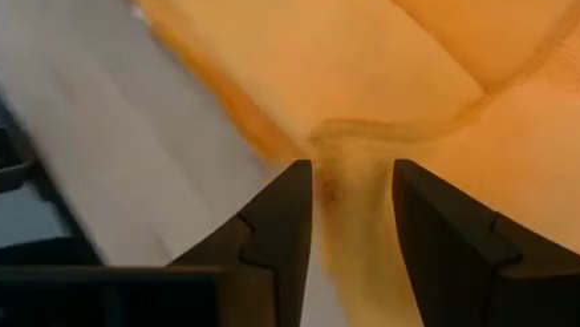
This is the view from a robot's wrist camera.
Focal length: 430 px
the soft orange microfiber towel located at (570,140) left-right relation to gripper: right
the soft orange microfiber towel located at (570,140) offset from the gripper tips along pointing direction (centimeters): 5.2
